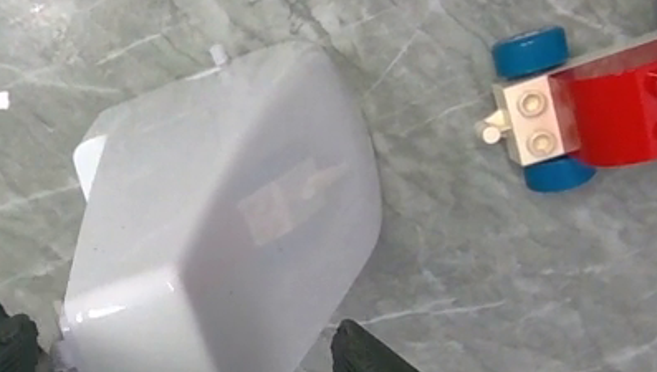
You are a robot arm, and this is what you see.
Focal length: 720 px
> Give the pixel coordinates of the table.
(570, 298)
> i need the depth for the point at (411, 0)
12.2 inches
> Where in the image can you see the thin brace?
not found
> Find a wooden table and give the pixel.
wooden table not found
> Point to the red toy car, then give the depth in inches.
(649, 98), 10.1 inches
